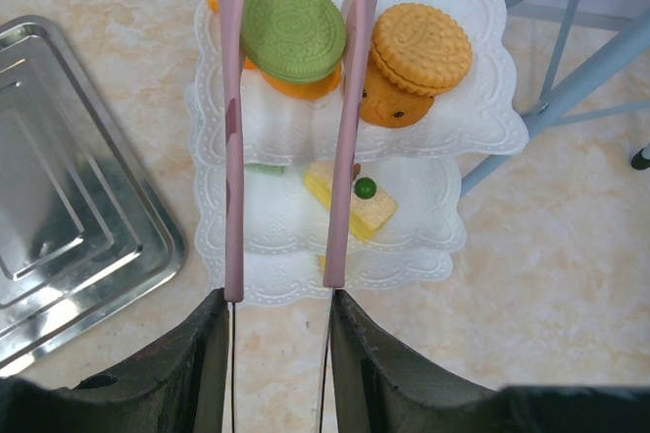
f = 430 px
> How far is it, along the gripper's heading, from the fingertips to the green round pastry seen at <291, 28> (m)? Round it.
0.08
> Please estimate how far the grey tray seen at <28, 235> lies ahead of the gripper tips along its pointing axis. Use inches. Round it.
8
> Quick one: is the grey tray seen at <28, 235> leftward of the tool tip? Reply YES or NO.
YES
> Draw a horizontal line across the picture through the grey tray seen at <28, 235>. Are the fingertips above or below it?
below
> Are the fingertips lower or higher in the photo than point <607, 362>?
higher
